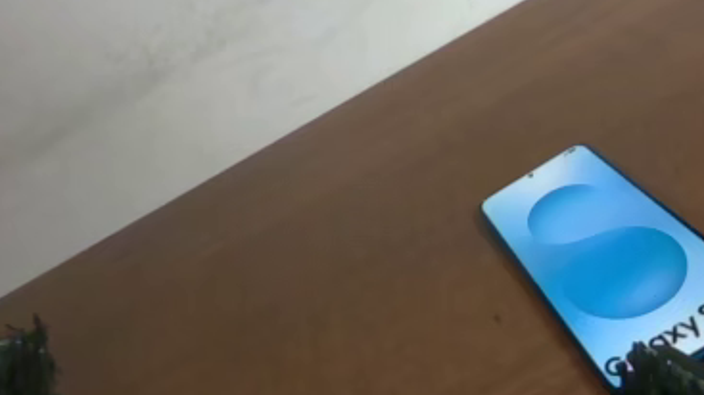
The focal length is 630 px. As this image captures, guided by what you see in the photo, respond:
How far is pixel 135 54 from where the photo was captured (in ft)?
1.937

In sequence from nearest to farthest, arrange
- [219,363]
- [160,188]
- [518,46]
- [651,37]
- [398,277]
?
[398,277]
[219,363]
[651,37]
[518,46]
[160,188]

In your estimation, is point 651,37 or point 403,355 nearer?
point 403,355

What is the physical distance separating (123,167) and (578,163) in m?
0.466

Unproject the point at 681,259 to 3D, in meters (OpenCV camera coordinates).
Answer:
(0.149, 0.028, 0.283)

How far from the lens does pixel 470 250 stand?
0.374 meters

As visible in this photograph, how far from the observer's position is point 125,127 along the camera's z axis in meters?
0.627

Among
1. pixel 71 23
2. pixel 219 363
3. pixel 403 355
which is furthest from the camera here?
pixel 71 23

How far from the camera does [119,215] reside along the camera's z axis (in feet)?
2.218

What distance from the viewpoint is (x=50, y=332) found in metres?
0.578

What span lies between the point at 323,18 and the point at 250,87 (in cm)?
10.1

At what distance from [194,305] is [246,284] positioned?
0.159 feet

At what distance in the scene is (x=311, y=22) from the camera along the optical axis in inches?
23.32

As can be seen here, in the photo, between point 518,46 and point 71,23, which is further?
point 71,23

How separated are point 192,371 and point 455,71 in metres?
0.333

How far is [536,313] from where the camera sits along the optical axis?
31.4cm

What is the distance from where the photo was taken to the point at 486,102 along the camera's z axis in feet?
1.614

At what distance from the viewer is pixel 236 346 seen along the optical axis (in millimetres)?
420

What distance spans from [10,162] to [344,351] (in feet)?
1.496

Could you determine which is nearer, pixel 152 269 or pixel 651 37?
pixel 651 37

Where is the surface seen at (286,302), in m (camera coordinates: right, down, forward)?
(-0.044, 0.070, 0.428)

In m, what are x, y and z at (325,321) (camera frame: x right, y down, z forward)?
(-0.017, 0.076, 0.393)

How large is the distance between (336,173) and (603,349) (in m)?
0.296
